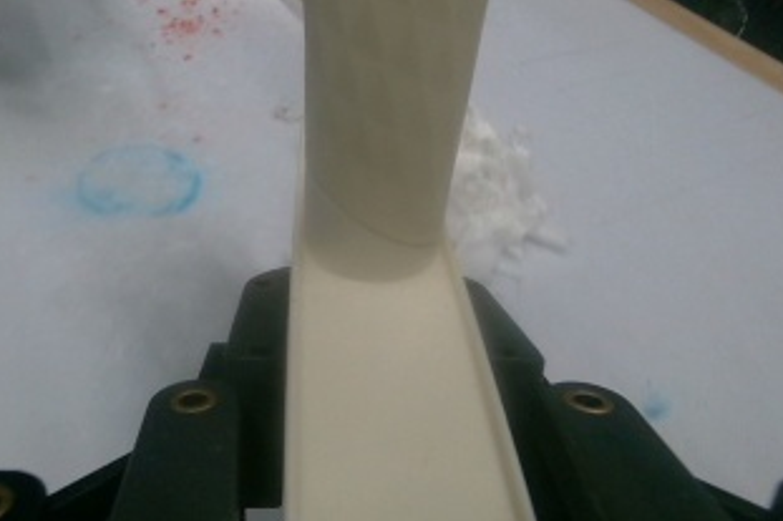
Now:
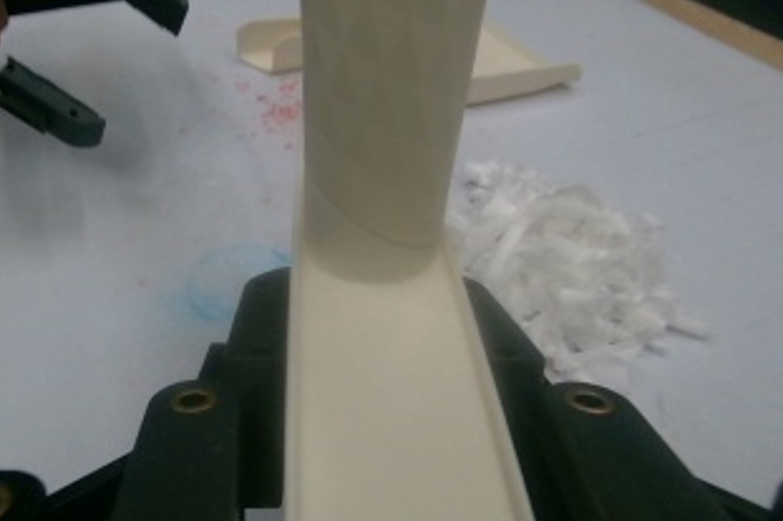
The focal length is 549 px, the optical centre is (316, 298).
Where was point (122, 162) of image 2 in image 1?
[11, 65]
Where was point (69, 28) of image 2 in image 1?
out of view
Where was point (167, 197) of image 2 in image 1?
[59, 100]
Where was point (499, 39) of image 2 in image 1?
out of view
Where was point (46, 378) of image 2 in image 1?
out of view
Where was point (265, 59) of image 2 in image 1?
out of view
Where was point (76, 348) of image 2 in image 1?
out of view
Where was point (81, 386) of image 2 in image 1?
out of view
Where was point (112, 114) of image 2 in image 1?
out of view
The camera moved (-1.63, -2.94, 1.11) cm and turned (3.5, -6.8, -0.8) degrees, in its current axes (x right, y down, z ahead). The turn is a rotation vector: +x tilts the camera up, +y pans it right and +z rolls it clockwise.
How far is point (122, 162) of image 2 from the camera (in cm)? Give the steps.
Match in image 1: (11, 65)
Lens distortion: small
With the camera's turn undone = (11, 65) rotated by (-3.5, 6.8, 0.8) degrees = (100, 112)
Disparity in y = 112 - 162 = -50 px
Pixels from centre = 112 - 298 = -186 px
Depth = (focal length * move down - pixels from centre * move ahead) / disparity = (549 * (-2.94) - (-186) * 1.11) / (-50) = (-1614.06 - (-206.46)) / (-50) = -1407.6 / (-50) = 28.2 cm
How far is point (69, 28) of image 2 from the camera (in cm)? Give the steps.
Match in image 1: out of view, so can't triangulate
Estimated depth ≈ 36.5 cm
